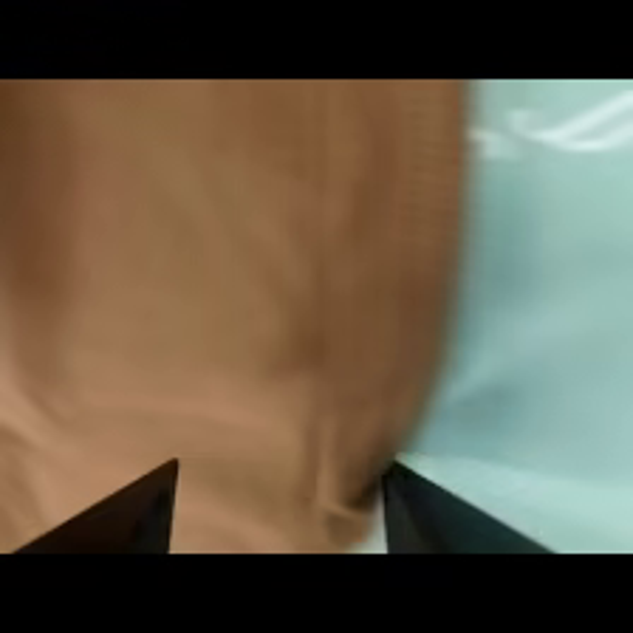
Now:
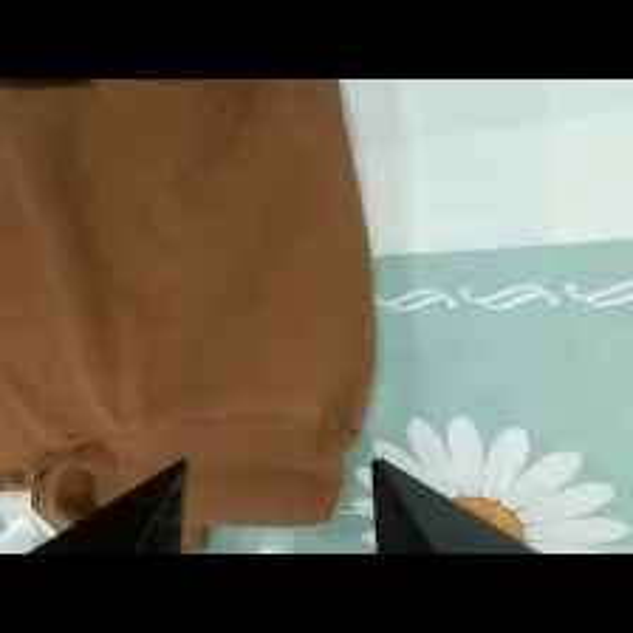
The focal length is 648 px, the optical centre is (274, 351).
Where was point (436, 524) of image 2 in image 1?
on the gripper
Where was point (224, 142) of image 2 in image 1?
out of view
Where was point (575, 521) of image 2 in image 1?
out of view
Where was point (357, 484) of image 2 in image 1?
out of view
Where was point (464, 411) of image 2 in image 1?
out of view
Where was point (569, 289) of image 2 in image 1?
out of view
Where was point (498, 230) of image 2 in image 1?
out of view
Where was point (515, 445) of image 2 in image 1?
out of view
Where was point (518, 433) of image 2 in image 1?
out of view
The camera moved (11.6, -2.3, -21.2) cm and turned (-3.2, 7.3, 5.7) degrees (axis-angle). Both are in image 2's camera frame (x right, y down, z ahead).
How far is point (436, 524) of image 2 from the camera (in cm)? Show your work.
Same point in image 1: it moves with the camera, so can't triangulate
Depth ≈ 14.7 cm
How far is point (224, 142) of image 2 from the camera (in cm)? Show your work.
Same point in image 1: out of view, so can't triangulate
Depth ≈ 25.3 cm
